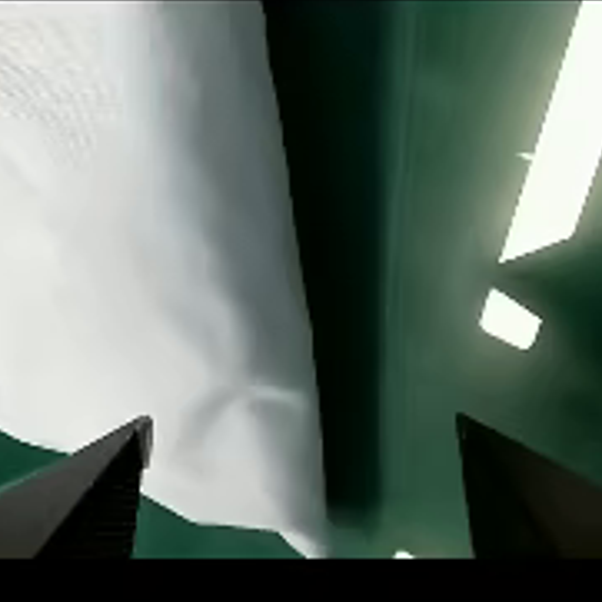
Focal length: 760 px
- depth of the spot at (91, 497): 5 inches.
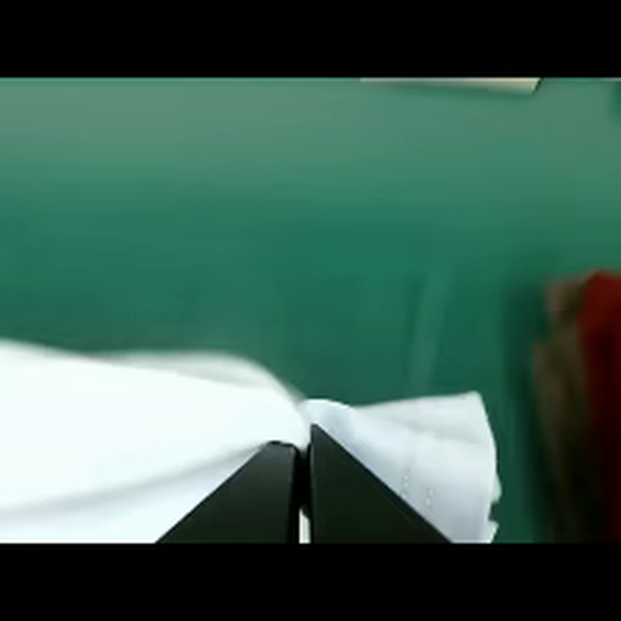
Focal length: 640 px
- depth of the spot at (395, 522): 4 inches.
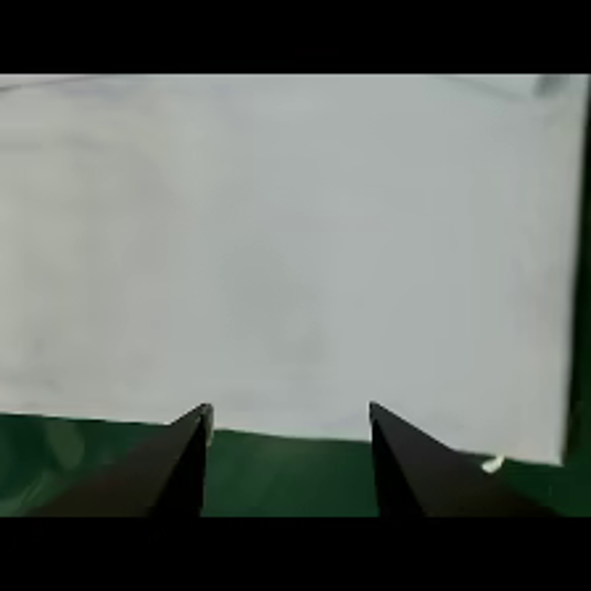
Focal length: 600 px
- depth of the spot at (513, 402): 12 inches.
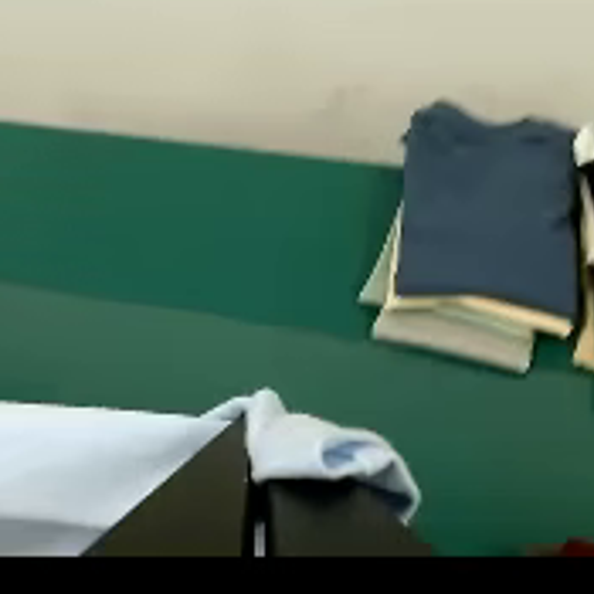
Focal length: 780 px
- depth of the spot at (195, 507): 5 inches.
